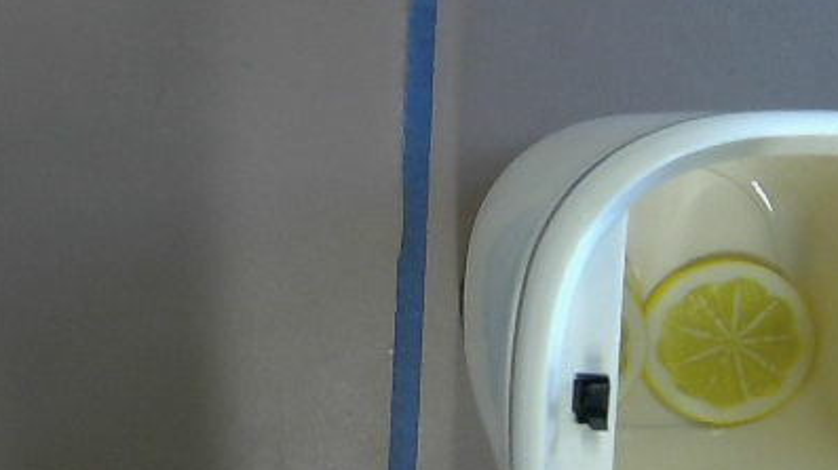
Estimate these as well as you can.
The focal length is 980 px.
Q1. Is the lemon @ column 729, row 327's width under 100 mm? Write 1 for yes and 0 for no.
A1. 1

